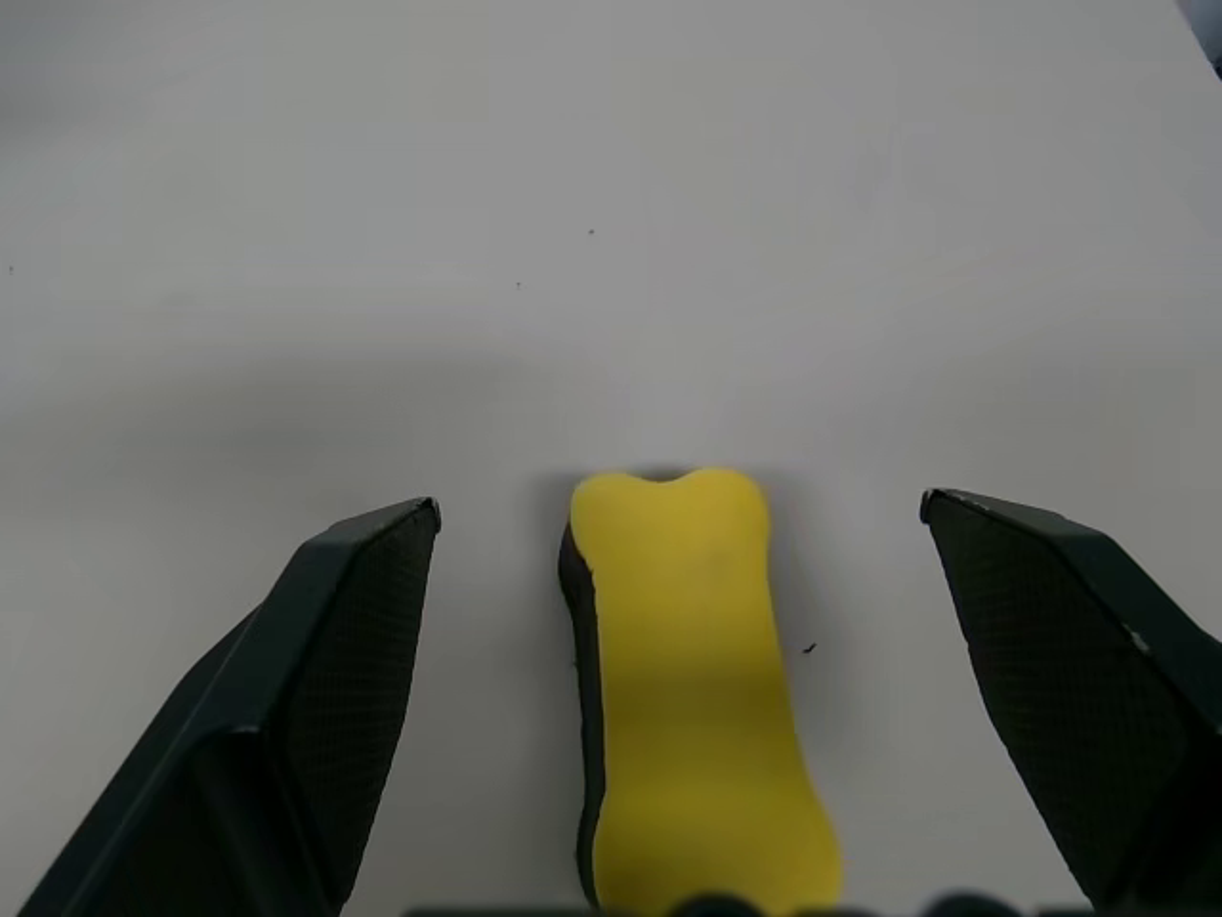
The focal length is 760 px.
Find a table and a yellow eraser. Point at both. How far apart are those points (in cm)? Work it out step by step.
Table: pixel (575, 230), depth ≈ 18.5 cm
Yellow eraser: pixel (699, 679), depth ≈ 12.2 cm
Difference in the image plane ≈ 9.3 cm
Depth difference = 18.5 − 12.2 = 6.3 cm
Distance = √(difference in the image plane² + depth difference²) = √(9.3² + 6.3²) = 11.2 cm
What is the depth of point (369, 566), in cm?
7.8
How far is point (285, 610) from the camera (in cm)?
6.8
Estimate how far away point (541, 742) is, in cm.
13.4
